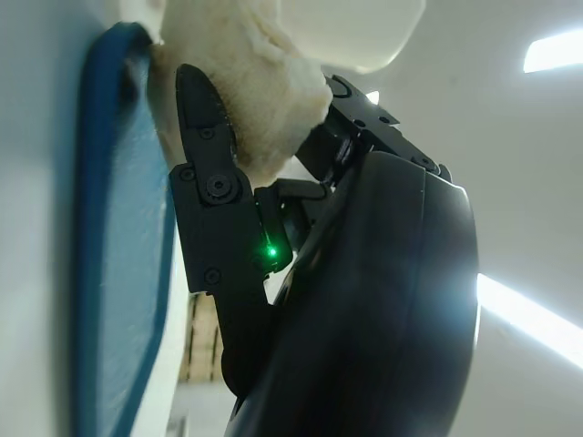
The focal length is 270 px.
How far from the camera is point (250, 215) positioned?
79mm

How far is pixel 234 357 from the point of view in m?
0.069
